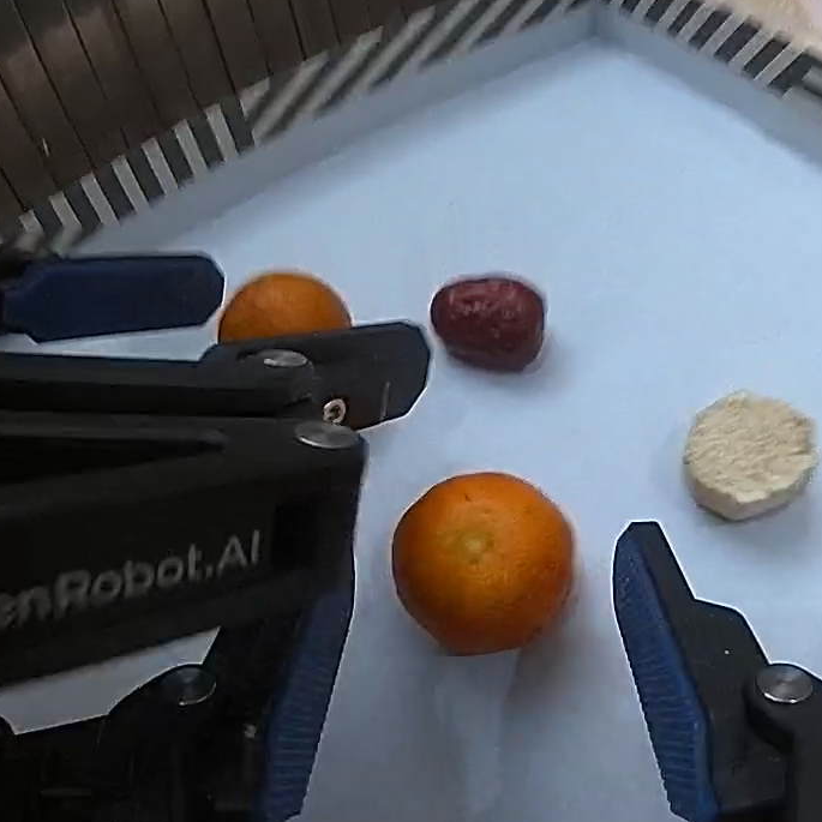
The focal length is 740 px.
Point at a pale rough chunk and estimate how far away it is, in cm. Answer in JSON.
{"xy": [749, 449], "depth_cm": 14.0}
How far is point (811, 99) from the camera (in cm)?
20.5
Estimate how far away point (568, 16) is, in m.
0.255
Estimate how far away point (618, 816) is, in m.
0.113
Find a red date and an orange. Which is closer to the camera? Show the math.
Red date: at (489, 324), depth ≈ 17.1 cm
Orange: at (481, 552), depth ≈ 12.1 cm
Depths: 12.1 < 17.1
Answer: orange
